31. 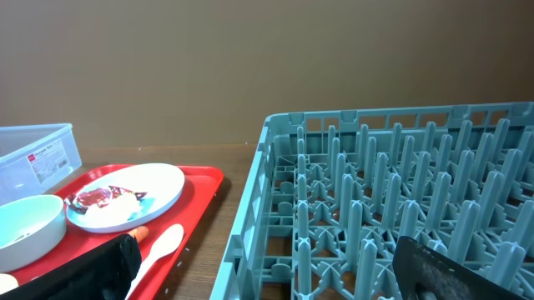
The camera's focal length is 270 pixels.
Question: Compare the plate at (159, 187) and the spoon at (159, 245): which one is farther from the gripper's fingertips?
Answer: the plate

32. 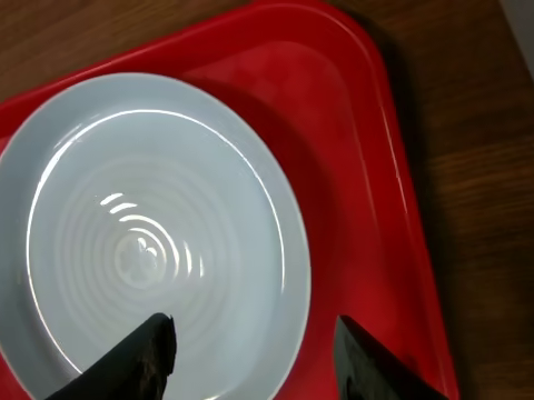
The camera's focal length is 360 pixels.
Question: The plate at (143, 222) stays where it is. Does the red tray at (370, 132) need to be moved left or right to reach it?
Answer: left

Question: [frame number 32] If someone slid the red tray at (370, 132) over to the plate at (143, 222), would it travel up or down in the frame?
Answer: down

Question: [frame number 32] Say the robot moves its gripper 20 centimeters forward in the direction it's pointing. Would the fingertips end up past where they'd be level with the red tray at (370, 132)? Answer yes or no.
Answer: yes

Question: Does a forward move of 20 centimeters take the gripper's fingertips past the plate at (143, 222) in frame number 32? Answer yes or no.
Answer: yes

